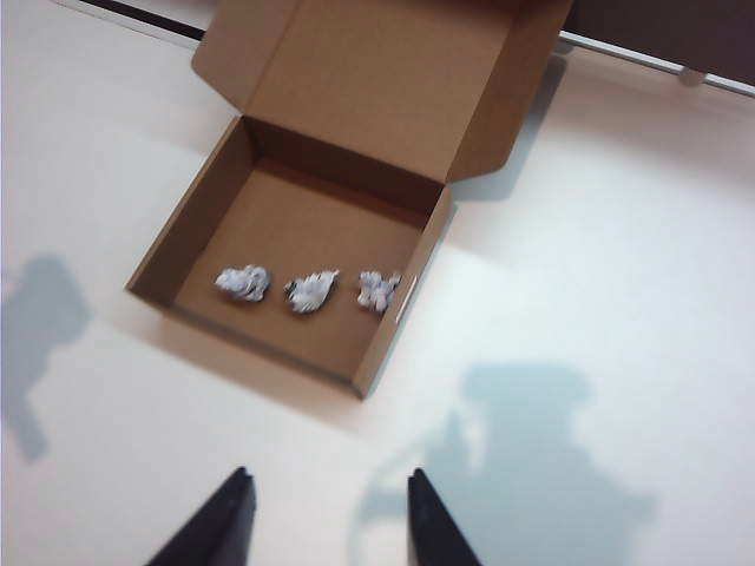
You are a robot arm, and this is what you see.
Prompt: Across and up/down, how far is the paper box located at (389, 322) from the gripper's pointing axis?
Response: Move the gripper 0.8 centimeters right and 15.2 centimeters down.

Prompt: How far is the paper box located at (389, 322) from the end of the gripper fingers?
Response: That's about 30.1 centimeters.

